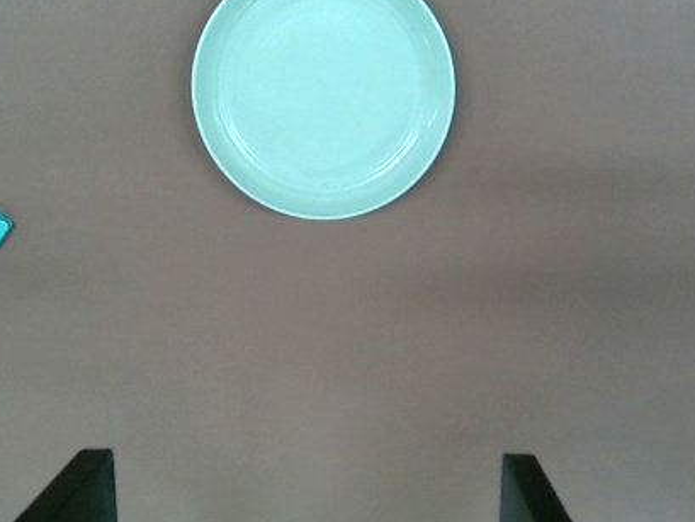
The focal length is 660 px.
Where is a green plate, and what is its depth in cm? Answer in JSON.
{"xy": [323, 87], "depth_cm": 51.4}
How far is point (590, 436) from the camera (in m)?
0.63
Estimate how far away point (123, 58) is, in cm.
50.7
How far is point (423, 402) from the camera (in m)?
0.61
